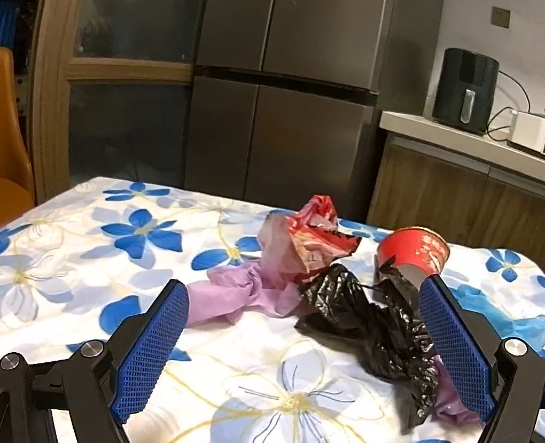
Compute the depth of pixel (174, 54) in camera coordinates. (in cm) 113.1 cm
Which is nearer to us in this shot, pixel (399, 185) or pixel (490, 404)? pixel (490, 404)
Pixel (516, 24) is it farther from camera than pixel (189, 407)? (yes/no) yes
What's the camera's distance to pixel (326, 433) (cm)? 16.9 cm
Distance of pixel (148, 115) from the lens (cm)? 114.3 cm
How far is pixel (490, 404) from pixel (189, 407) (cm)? 16.9 cm
